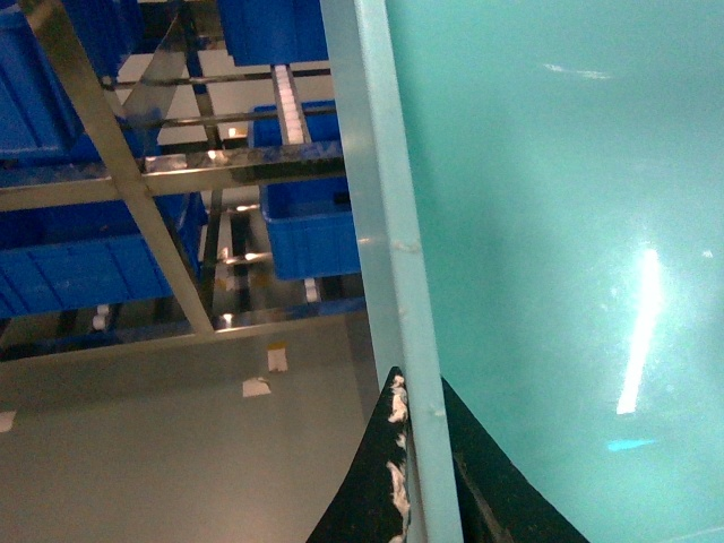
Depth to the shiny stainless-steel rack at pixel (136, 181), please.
57.3 cm.
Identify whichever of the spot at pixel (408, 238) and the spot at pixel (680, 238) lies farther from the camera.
The spot at pixel (680, 238).
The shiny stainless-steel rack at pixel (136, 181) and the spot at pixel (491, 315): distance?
54.4 cm.
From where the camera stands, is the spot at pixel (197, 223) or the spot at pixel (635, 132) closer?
The spot at pixel (635, 132).
